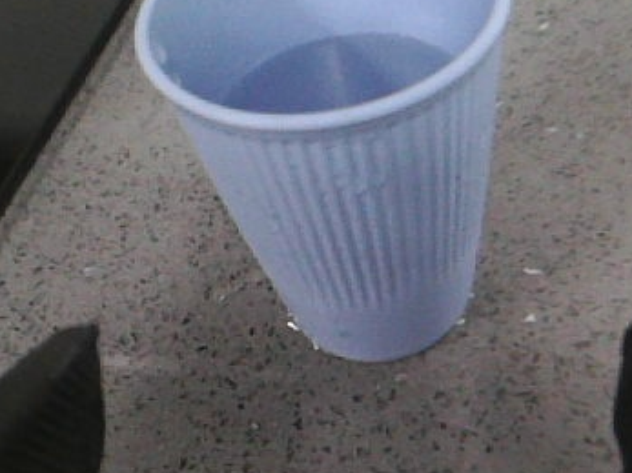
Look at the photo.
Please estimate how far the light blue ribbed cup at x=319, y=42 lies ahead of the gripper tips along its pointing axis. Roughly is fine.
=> That'd be 12 centimetres.
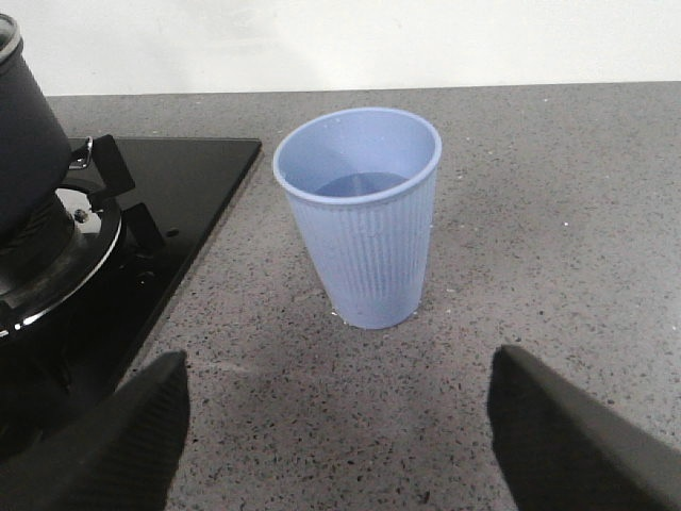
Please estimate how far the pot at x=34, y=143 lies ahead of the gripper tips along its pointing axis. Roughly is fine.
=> That'd be 23 centimetres.
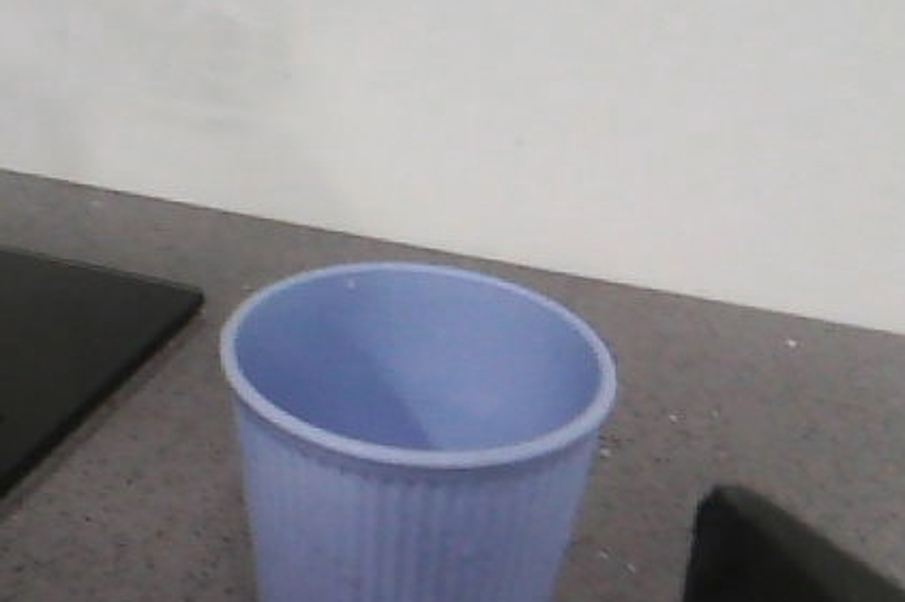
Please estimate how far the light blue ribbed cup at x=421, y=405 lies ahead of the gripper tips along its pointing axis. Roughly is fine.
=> That'd be 14 centimetres.
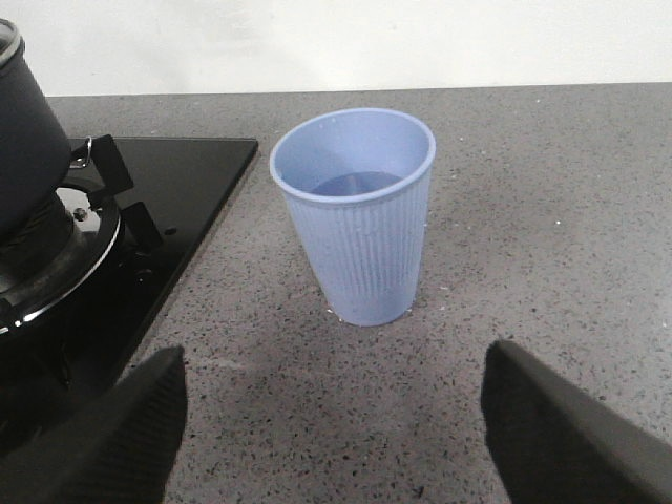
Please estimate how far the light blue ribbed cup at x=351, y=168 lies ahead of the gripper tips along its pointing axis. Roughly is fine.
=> That'd be 18 centimetres.
